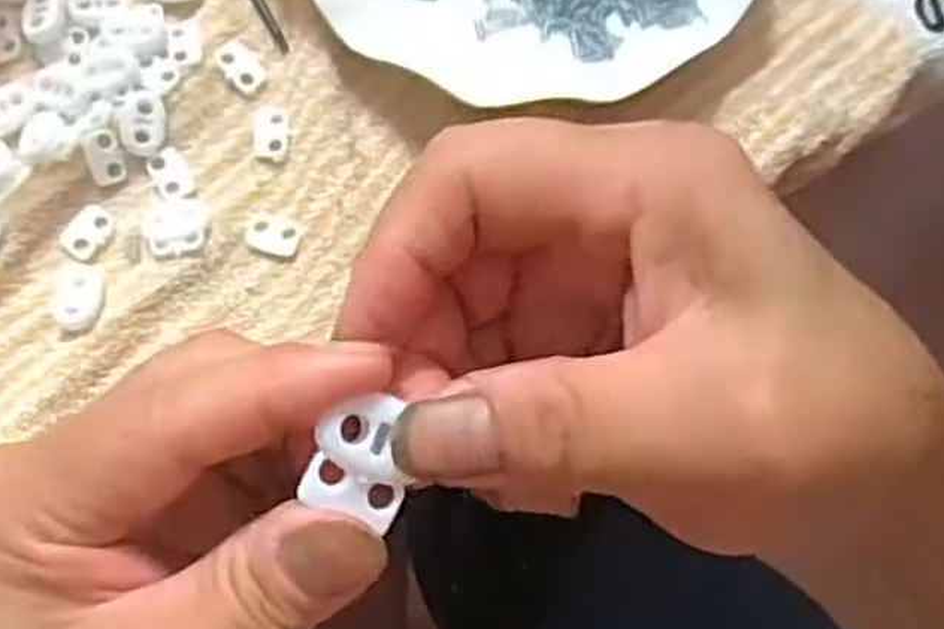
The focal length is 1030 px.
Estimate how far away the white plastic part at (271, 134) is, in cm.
36.3
